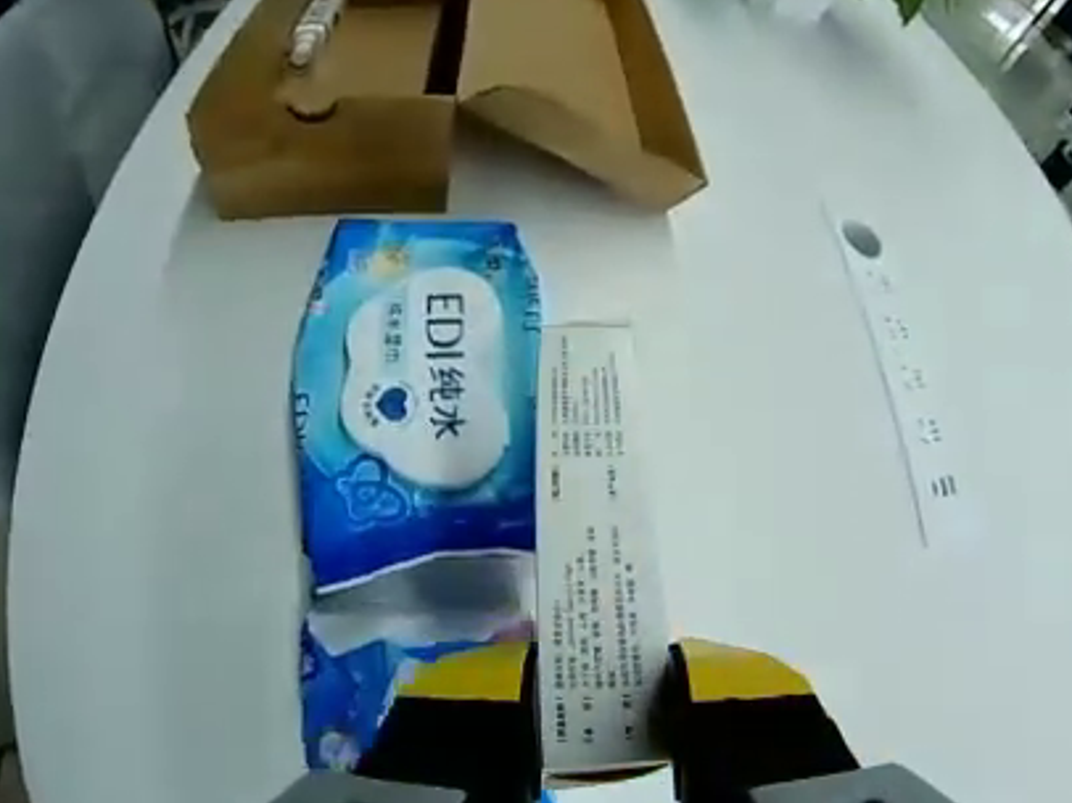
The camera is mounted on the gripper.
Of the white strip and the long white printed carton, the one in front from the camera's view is the long white printed carton.
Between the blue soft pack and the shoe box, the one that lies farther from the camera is the shoe box.
